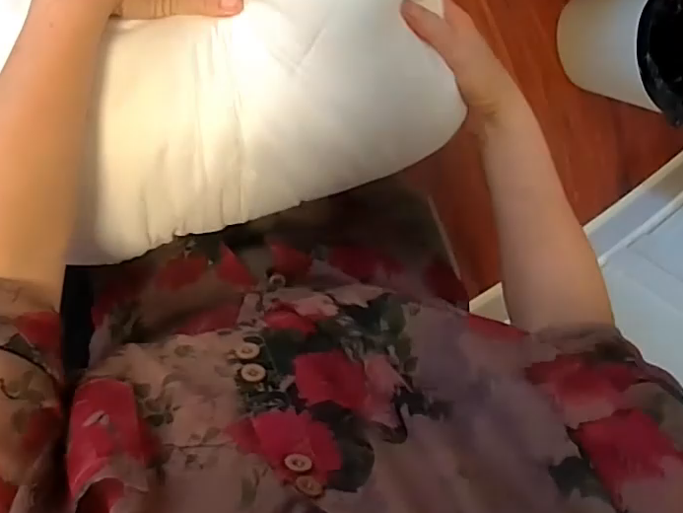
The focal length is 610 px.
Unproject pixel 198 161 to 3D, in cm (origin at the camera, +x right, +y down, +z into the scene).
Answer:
(-9.5, -6.3, 39.2)

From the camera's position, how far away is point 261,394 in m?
0.30

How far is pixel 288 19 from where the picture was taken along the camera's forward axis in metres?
0.38

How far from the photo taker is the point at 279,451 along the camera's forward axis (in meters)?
0.27

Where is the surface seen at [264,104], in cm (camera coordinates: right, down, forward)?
(-5.0, -10.0, 39.1)

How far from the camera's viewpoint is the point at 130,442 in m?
0.26

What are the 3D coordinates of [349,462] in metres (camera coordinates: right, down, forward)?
(0.008, 0.090, 0.259)

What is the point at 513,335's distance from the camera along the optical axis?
32.2 cm

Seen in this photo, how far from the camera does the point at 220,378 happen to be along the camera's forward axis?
309 mm

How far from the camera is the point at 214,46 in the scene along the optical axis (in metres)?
0.40

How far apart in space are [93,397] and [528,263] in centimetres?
32.4

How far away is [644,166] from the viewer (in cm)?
133.5

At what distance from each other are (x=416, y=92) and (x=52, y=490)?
344 mm

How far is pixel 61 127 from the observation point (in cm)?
29.8

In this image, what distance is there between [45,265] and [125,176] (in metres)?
0.10
